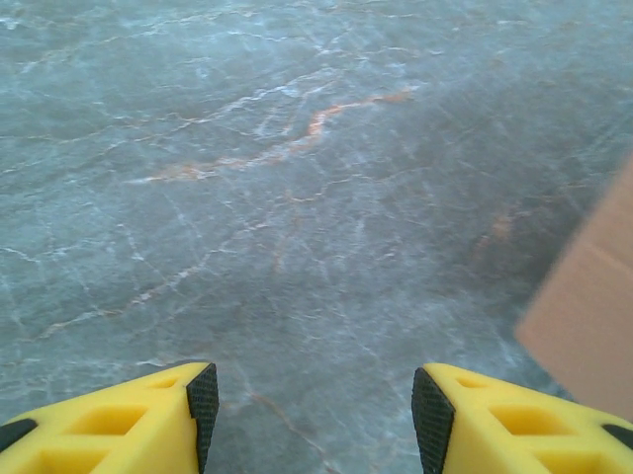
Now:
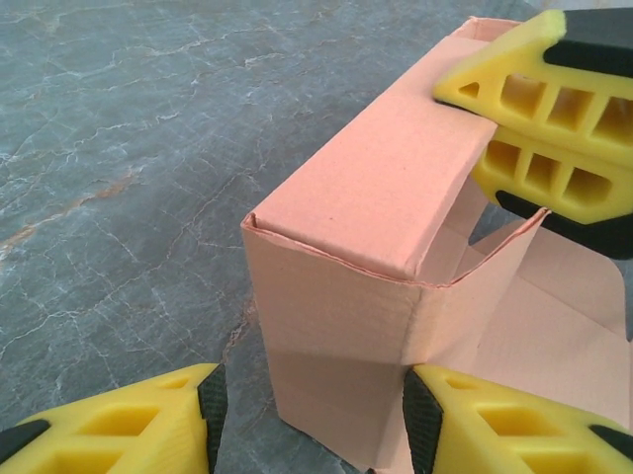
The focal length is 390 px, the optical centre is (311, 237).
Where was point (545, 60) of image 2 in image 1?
out of view
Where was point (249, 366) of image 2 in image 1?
[493, 266]
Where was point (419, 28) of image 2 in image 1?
out of view
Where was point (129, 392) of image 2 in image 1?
on the gripper
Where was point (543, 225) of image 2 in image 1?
moved
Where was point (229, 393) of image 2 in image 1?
[478, 279]
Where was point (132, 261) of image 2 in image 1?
[408, 156]
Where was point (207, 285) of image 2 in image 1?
[464, 195]
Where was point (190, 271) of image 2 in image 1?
[451, 179]
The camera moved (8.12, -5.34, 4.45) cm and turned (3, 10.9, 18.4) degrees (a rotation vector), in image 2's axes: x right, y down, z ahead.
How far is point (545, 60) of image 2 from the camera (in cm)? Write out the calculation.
Same point in image 1: out of view, so can't triangulate
Estimated depth ≈ 9.5 cm
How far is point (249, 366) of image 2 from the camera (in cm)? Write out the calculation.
Same point in image 1: (493, 266)
Lens distortion: small
With the camera's turn undone = (493, 266) rotated by (-3, -10.9, -18.4) degrees = (413, 240)
Parallax in x = 413 - 249 = 164 px
Pixels from centre = 413 - 311 = 102 px
Depth = (focal length · move right - pixels from centre · move ahead) / parallax = (390 · 8.12 - 102 · 4.45) / 164 = (3166.8 - 453.9) / 164 = 2712.9 / 164 = 16.5 cm
